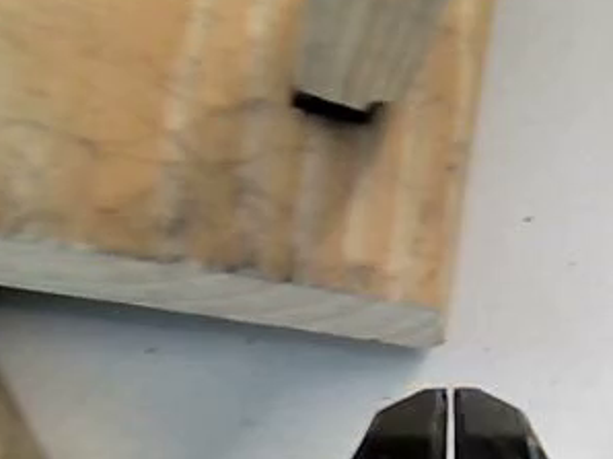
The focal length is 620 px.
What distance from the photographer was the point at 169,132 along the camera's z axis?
0.346 feet

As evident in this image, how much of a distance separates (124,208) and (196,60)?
0.03 m

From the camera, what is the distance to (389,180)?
0.10 metres

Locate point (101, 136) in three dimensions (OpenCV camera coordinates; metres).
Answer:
(-0.030, -0.013, 0.105)

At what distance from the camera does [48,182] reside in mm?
102

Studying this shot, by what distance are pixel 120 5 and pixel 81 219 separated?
3.9 cm

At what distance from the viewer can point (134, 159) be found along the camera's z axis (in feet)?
0.34

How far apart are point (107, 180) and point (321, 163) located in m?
0.03

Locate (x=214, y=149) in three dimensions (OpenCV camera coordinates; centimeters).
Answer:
(-1.3, -1.2, 10.4)

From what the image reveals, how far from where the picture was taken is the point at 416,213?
100mm

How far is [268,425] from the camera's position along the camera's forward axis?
4.86 inches

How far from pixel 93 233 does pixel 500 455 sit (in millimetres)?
65

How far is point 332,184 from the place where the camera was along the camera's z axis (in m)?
0.10

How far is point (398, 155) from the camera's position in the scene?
0.10m

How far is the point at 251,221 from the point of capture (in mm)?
98

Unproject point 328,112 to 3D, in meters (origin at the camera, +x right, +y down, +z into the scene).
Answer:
(0.004, -0.018, 0.107)
